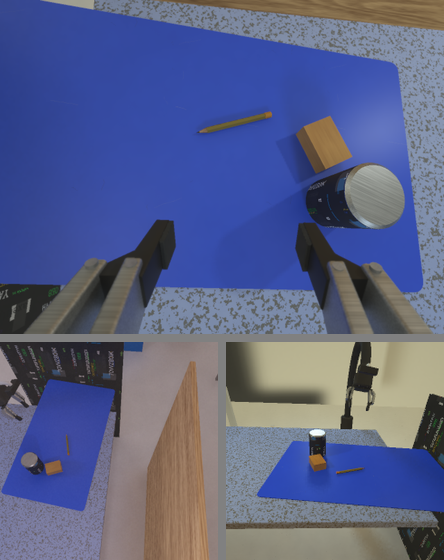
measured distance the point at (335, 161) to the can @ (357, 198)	105 millimeters.
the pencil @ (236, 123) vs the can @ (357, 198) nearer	The can.
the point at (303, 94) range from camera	390 millimeters.
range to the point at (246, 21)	419 millimeters.
